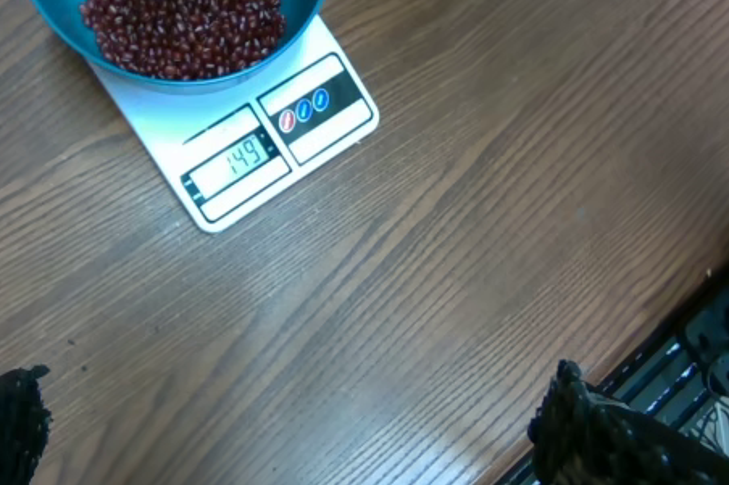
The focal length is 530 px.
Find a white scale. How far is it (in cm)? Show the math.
Position in the image: (237, 140)
Endpoints: (150, 154), (331, 36)
Apparent span = √((331 - 150)² + (154 - 36)²) = 216 px
Physical span ≈ 15.1 cm
Distance = focal length × physical span / apparent span = 530 × 15.1 / 216 = 37.1 cm
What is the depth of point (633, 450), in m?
0.073
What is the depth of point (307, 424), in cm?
36.1
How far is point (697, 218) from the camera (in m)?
0.433
